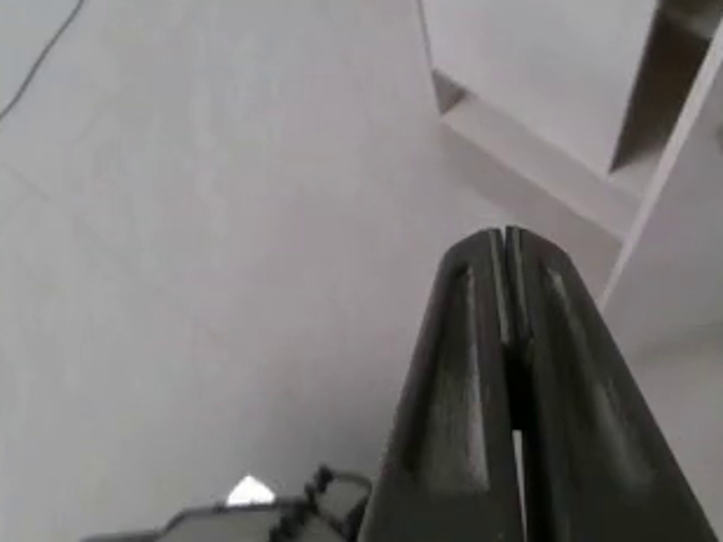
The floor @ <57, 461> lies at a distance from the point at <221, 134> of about 0.59 m.
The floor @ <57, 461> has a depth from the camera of 1.24 m.
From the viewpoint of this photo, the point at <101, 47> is 1.48 m away.
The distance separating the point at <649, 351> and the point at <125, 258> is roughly 0.86 m.
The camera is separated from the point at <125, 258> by 1.33 m.
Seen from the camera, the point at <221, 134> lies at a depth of 1.38 m.
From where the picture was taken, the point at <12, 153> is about 1.44 m away.
